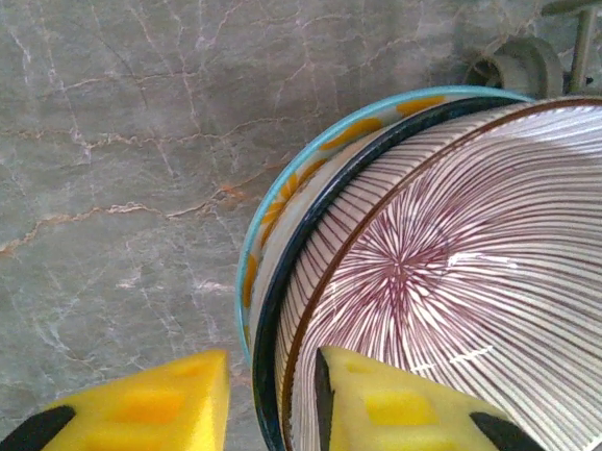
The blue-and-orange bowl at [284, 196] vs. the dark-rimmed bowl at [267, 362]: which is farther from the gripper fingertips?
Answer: The blue-and-orange bowl.
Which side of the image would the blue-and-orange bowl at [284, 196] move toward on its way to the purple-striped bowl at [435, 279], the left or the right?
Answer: Right.
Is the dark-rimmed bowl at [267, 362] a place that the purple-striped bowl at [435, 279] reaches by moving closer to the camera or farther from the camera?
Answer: Closer.
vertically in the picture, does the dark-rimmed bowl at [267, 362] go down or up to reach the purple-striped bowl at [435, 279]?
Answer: Up.
